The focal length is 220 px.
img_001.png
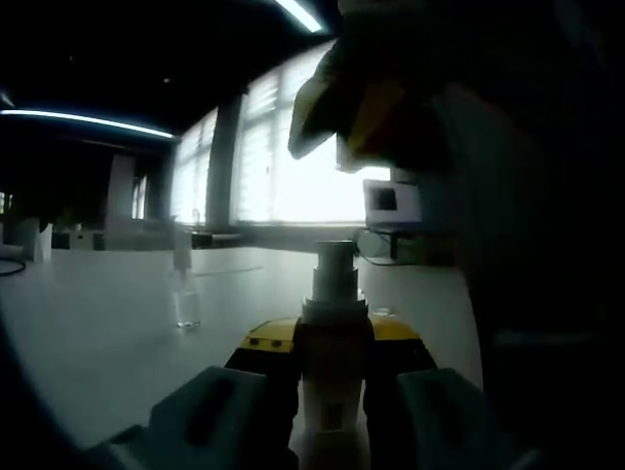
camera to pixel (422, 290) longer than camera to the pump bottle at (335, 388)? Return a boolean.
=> True
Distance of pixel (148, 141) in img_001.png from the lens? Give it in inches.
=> 131.2 in.
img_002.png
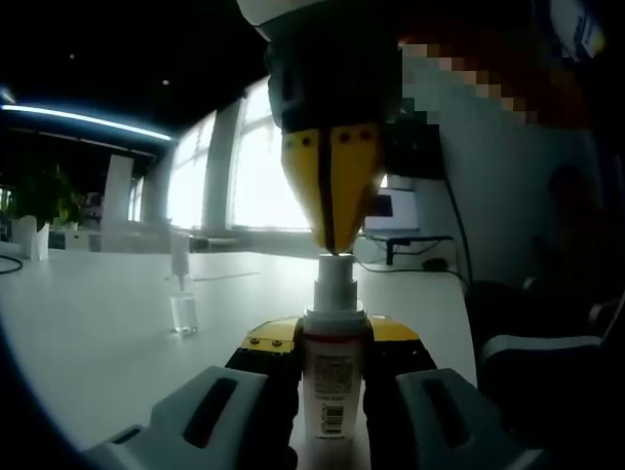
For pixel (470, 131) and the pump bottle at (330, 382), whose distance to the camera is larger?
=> Pixel (470, 131).
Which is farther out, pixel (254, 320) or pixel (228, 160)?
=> Pixel (228, 160).
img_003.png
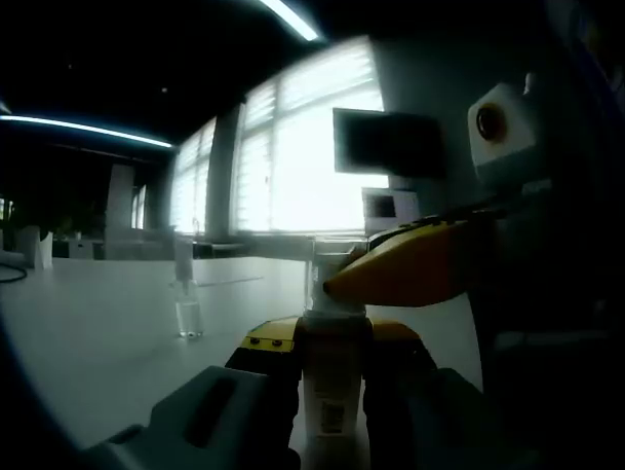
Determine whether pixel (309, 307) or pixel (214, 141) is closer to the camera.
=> Pixel (309, 307).
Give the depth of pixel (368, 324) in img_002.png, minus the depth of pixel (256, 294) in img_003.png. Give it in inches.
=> -14.6 in.
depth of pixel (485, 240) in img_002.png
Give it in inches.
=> 36.4 in.
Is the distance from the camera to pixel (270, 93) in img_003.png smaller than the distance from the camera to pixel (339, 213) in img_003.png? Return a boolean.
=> False
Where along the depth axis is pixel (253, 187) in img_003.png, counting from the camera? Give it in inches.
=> 84.1 in.
